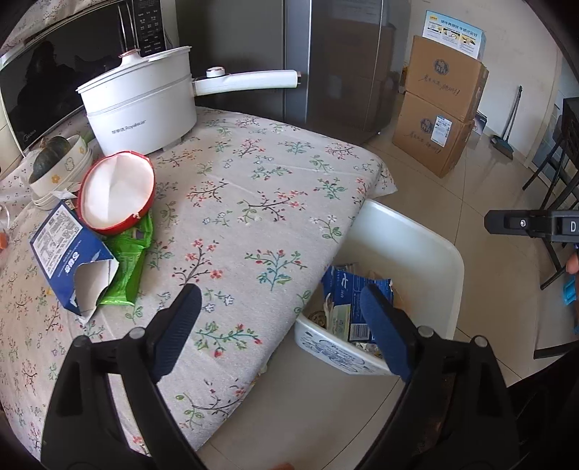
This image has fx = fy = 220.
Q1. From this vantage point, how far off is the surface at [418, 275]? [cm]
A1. roughly 34.2 cm

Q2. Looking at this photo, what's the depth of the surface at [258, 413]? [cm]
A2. roughly 33.6 cm

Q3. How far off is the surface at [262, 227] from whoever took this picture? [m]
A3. roughly 0.237 m

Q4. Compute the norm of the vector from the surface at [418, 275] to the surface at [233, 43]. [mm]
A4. roughly 716 mm

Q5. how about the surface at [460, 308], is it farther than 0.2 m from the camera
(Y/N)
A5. Y

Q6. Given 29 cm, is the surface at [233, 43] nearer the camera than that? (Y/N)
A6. N

